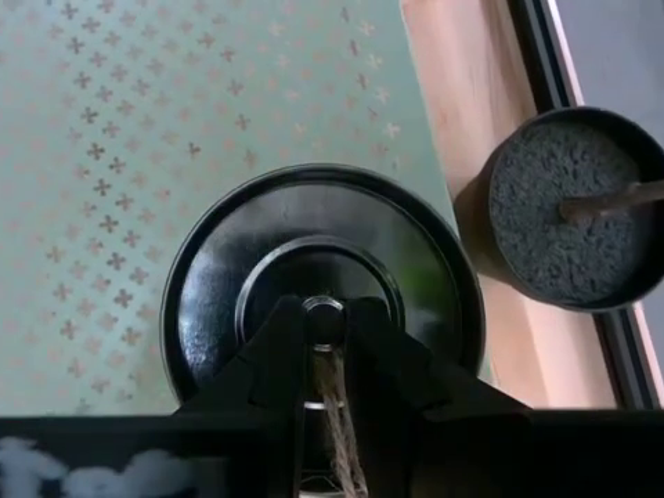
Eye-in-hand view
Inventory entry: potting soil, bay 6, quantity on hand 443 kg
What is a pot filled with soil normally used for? Growing a plant
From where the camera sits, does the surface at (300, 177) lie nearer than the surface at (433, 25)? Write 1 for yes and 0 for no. 1
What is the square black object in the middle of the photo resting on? It's round, not square; it's on a pale green patterned surface.
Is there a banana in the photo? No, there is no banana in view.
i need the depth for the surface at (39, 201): 314 mm
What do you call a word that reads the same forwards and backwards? A palindrome
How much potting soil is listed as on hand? 443 kg
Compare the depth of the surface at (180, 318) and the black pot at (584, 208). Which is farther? The black pot at (584, 208)
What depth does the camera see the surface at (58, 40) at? 323 mm
